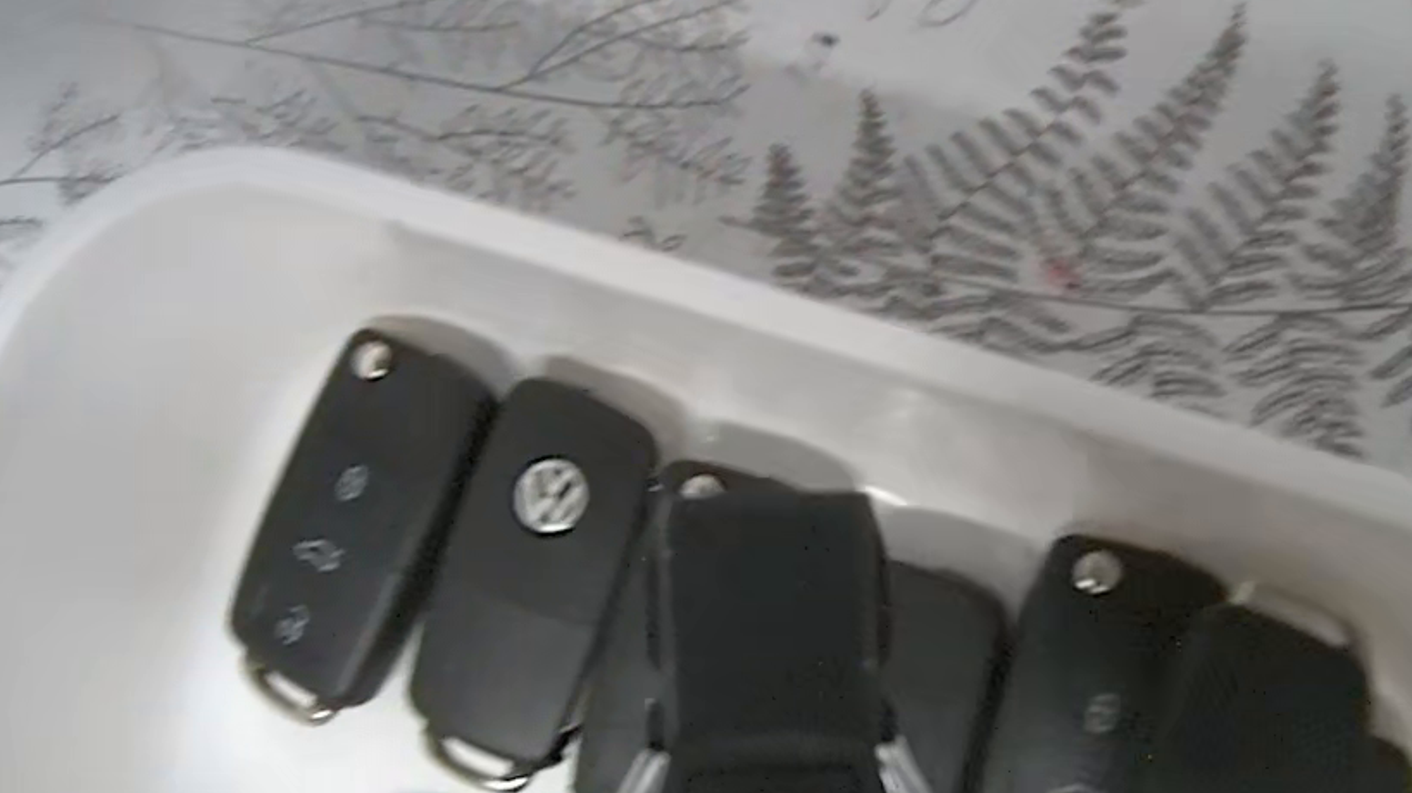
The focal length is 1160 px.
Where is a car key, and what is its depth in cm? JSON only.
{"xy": [366, 493], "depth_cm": 21.3}
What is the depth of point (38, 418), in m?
0.19
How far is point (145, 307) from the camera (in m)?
0.19
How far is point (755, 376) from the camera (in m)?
0.19
